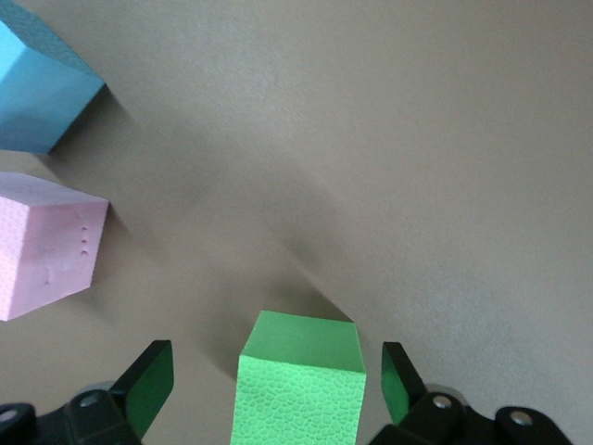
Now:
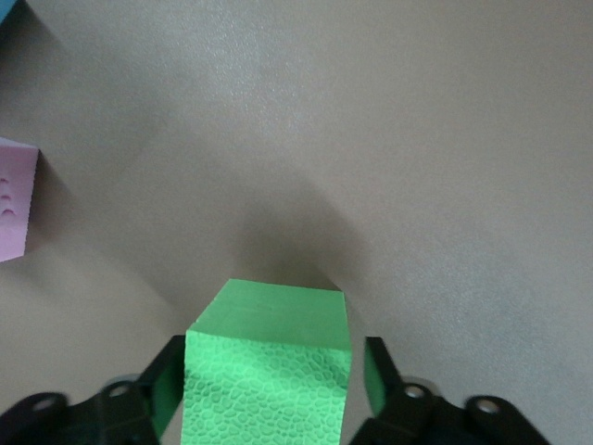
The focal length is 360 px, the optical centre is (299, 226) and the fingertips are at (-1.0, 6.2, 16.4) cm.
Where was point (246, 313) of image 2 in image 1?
[281, 341]
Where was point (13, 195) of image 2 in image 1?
[88, 239]
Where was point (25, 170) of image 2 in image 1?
[97, 218]
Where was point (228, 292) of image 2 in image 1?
[263, 323]
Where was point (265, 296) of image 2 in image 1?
[294, 326]
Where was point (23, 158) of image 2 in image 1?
[98, 209]
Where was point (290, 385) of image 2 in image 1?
[318, 399]
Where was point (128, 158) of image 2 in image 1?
[182, 211]
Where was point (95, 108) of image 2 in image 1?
[158, 170]
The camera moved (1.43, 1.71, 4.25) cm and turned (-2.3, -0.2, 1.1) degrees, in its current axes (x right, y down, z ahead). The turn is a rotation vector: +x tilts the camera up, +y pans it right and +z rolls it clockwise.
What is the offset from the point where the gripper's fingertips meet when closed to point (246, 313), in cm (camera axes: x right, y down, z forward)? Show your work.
Match in image 1: (281, 341)
Lens distortion: small
Without the rotation = (281, 341) rotated by (2.3, 0.2, -1.1) degrees = (285, 326)
Disparity in x = 285 − 246 = 39 px
Pixels from centre = 285 − 299 = -14 px
Depth = (focal length × move right − pixels from centre × move ahead) ÷ disparity = (360 × 1.43 − (-14) × 4.25) ÷ 39 = (514.8 − (-59.5)) ÷ 39 = 574.3 ÷ 39 = 14.7 cm
Right of the camera = (x − centre x) × depth ÷ focal length = (246 − 299) × 14.7 ÷ 360 = -2.2 cm
Down from the camera = (y − centre y) × depth ÷ focal length = (313 − 226) × 14.7 ÷ 360 = 3.6 cm
Offset = (right, down, depth) − fingertips = (-2.2, 3.6, 14.7) − (-1.0, 6.2, 16.4) = (-1.2, -2.6, -1.7) cm
Between the fingers? no
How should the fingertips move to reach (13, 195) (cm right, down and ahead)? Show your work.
Match in image 1: (88, 239)
Lens distortion: small
Without the rotation = (88, 239) rotated by (2.3, 0.2, -1.1) degrees = (90, 229)
Disparity in x = 90 − 13 = 77 px
Pixels from centre = 90 − 299 = -209 px
Depth = (focal length × move right − pixels from centre × move ahead) ÷ disparity = (360 × 1.43 − (-209) × 4.25) ÷ 77 = (514.8 − (-888.25)) ÷ 77 = 1403.05 ÷ 77 = 18.2 cm
Right of the camera = (x − centre x) × depth ÷ focal length = (13 − 299) × 18.2 ÷ 360 = -14.5 cm
Down from the camera = (y − centre y) × depth ÷ focal length = (195 − 226) × 18.2 ÷ 360 = -1.6 cm
Offset = (right, down, depth) − fingertips = (-14.5, -1.6, 18.2) − (-1.0, 6.2, 16.4) = (-13.5, -7.8, 1.8) cm
Between the fingers? no
